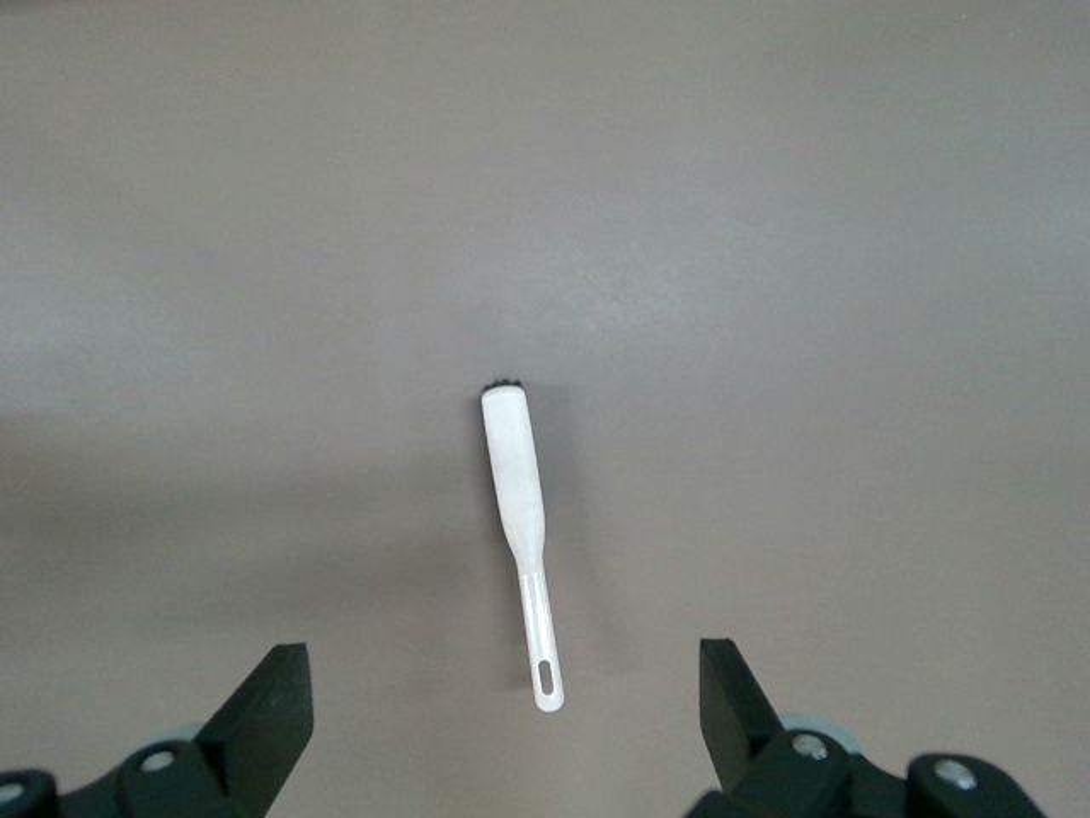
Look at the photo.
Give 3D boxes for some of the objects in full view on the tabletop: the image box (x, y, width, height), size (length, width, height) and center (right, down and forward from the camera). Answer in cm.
1. white plastic brush: [482, 382, 82, 330], [27.4, 3.9, 7.1], [-1.6, 11.4, 58.6] cm

